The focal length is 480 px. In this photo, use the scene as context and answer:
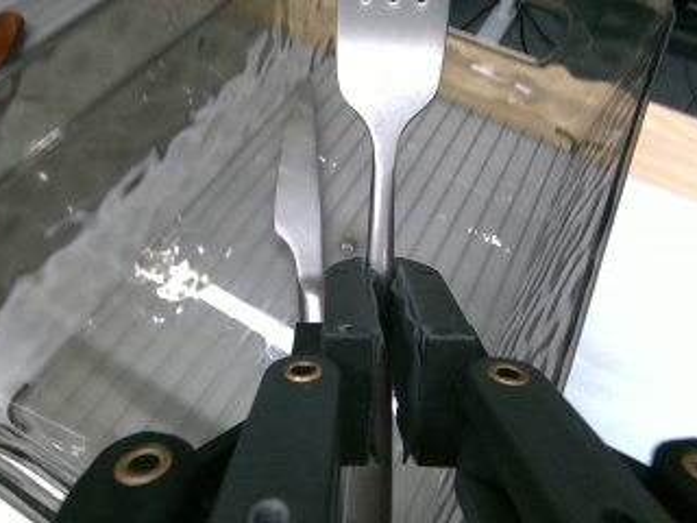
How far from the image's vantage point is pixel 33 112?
0.160 metres

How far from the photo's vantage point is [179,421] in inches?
6.72

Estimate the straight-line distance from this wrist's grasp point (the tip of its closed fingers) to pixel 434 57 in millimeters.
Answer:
59

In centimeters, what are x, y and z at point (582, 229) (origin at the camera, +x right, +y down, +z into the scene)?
(7.5, -1.0, 15.5)

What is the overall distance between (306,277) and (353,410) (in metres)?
0.129

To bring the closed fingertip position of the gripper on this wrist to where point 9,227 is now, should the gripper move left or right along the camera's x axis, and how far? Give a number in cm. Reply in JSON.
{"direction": "left", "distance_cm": 10.4}

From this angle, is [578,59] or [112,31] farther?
[578,59]

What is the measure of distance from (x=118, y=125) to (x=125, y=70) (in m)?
0.049

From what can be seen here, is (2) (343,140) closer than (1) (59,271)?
No

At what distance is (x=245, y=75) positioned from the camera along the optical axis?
21.0 centimetres

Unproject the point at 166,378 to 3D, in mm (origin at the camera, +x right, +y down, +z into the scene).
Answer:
(-69, 44, 178)

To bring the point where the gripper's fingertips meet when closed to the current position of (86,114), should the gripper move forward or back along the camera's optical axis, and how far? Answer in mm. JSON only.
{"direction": "forward", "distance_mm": 29}

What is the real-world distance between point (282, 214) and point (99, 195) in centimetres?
7.9

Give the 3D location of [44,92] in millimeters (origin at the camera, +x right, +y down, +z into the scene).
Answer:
(-106, -59, 161)

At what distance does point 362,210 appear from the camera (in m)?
0.223

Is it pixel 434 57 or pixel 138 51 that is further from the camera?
pixel 138 51

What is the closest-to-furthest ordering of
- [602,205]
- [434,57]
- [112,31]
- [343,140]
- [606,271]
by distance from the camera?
[434,57], [602,205], [112,31], [606,271], [343,140]

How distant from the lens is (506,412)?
0.201 feet

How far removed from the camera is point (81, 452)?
0.163 meters

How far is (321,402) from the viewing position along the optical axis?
62mm

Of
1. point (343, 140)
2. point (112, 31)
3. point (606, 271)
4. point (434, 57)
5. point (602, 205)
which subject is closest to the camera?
point (434, 57)

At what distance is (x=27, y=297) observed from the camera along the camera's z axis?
0.507ft

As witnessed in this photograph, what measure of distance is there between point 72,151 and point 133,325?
0.074m

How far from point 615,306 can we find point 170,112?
0.662 feet

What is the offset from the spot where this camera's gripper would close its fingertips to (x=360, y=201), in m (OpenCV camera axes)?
(0.001, -0.035, 0.113)

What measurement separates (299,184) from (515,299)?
4.37 inches

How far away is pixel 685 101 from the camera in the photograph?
142.1 centimetres
